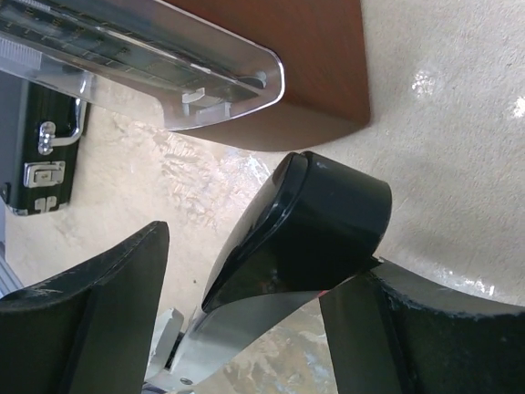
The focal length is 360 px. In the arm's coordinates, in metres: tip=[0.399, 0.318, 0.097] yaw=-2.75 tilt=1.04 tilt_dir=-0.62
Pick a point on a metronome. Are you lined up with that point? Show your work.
Metronome: pixel (306, 43)
Where the gripper would land if it went straight down: (328, 210)
Offset right in the image ≈ 0.021 m (measured in the arm's xy plane; from this camera angle, the point appears left of the landing spot)
Offset up in the image ≈ 0.076 m
Image right, in the arm's axes = (cos(yaw), sin(yaw)) = (cos(-2.75), sin(-2.75)) = (-0.924, -0.382)
Image up, in the arm's axes = (-sin(yaw), cos(yaw)) = (0.382, -0.924)
Move = offset right * image right + offset up * image up = 0.021 * (-0.924, -0.382) + 0.076 * (0.382, -0.924) = (0.010, -0.078) m
Target = tip + move = (0.399, 0.318) + (0.010, -0.078) = (0.409, 0.240) m
Length of the move = sqrt(0.010^2 + (-0.078)^2) = 0.079 m
Lined up (within 0.02 m)? 0.079 >= 0.02, so no
